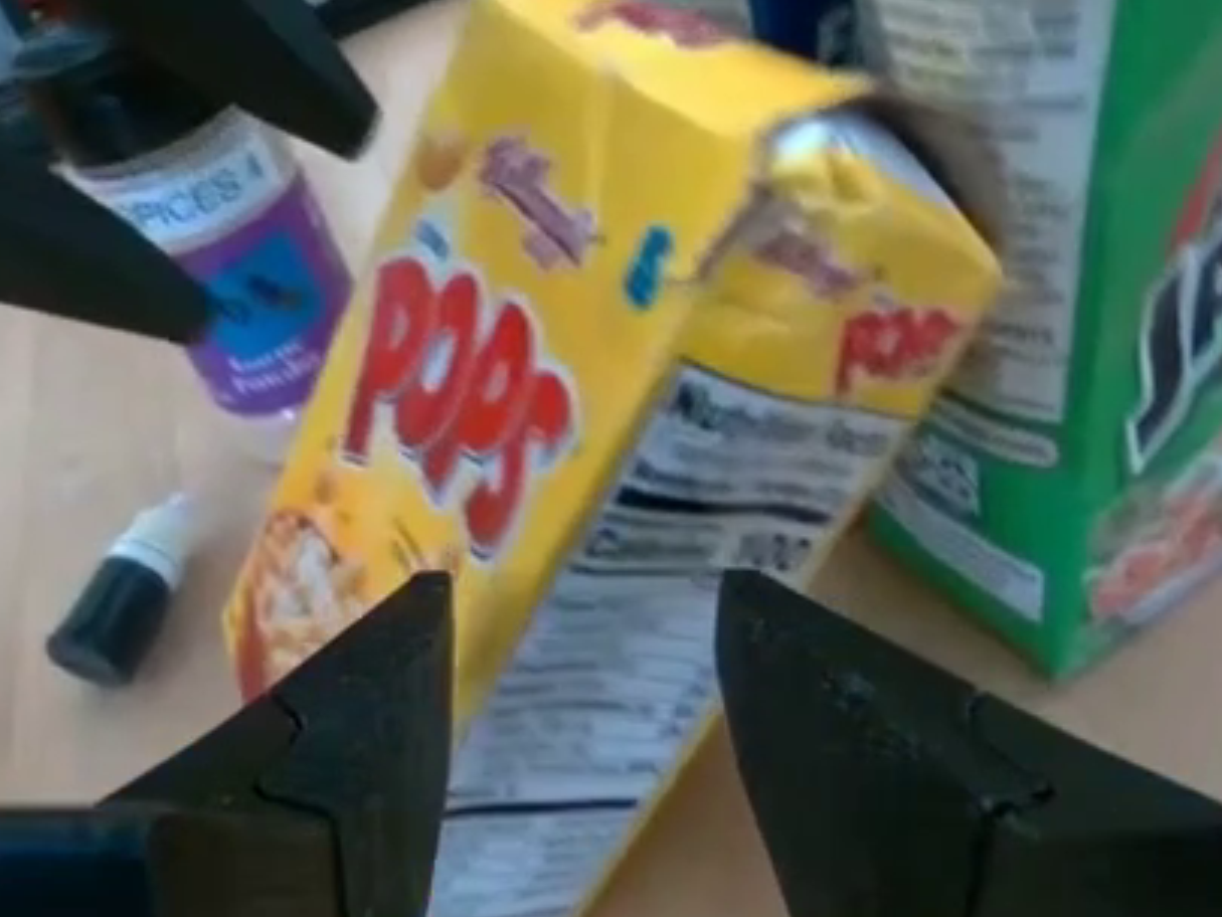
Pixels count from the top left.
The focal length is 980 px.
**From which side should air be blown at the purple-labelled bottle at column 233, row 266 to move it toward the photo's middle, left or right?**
left

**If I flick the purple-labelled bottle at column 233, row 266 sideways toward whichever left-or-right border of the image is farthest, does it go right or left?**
right

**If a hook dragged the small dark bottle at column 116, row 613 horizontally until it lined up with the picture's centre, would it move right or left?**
right

